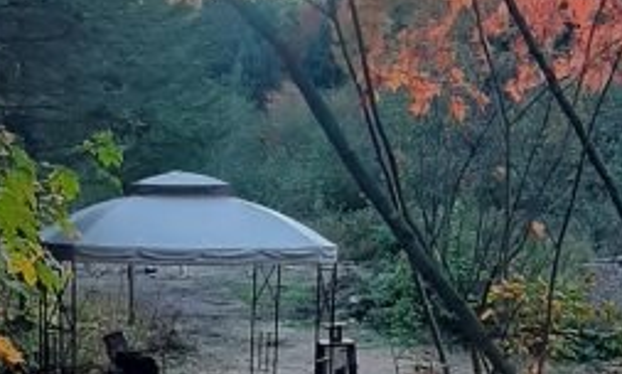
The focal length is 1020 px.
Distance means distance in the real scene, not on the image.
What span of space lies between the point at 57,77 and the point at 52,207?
718 centimetres

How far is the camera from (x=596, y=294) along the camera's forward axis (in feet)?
38.8

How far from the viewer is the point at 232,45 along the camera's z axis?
27.7 meters

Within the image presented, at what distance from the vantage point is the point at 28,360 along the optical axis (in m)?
9.37

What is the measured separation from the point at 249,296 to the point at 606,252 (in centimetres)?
555

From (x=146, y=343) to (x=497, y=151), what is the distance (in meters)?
5.14

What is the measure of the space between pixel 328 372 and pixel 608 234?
6199 mm

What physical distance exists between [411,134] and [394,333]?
3058 mm

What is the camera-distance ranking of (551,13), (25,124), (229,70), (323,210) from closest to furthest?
1. (551,13)
2. (25,124)
3. (323,210)
4. (229,70)

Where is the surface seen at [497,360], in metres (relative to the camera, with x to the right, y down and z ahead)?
(0.24, 0.22, 1.30)

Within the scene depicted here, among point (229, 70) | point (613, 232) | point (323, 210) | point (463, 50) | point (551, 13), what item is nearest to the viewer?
point (551, 13)

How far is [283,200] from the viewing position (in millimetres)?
19626

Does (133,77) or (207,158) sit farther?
(207,158)

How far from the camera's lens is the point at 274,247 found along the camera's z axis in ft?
26.6

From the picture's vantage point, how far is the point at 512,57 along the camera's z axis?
14.8 ft

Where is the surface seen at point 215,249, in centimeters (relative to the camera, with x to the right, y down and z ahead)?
(-74, 49, 796)

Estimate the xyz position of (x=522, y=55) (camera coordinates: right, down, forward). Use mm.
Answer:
(812, -504, 3873)

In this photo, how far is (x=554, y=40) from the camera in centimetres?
376

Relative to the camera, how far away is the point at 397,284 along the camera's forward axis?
45.2 ft

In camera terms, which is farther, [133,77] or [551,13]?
[133,77]

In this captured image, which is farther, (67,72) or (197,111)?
(197,111)

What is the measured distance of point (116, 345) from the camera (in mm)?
9112

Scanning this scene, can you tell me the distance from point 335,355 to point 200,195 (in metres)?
2.46
